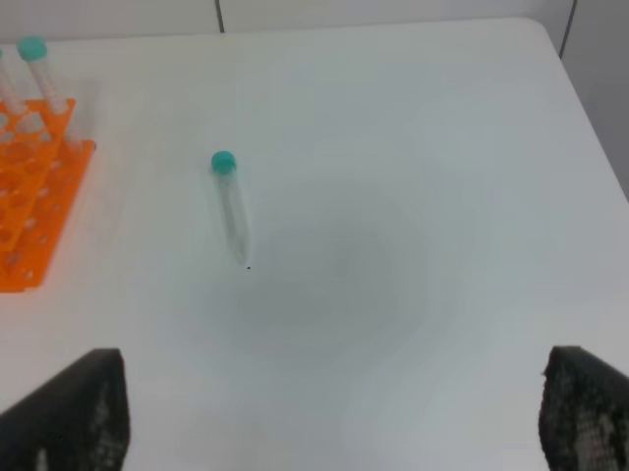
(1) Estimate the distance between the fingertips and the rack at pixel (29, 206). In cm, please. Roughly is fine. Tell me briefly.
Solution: Roughly 37 centimeters.
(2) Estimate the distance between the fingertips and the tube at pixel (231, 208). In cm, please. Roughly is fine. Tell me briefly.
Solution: Roughly 38 centimeters.
